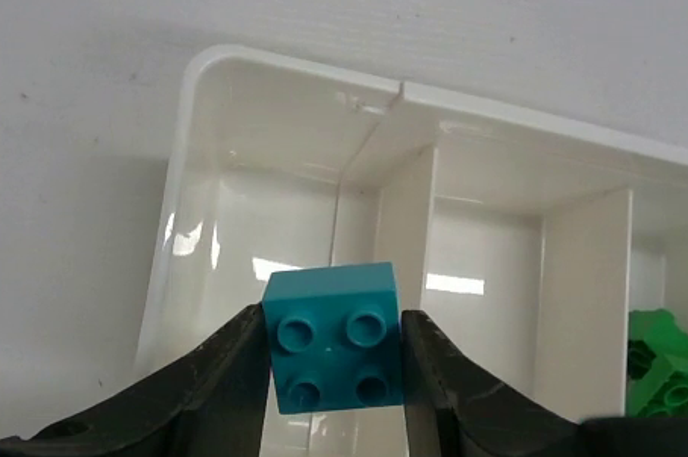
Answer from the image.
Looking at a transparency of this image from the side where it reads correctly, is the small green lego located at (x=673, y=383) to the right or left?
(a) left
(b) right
b
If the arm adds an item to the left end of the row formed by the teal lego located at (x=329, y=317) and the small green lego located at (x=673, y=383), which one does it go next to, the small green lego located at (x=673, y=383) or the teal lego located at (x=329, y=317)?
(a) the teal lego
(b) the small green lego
a
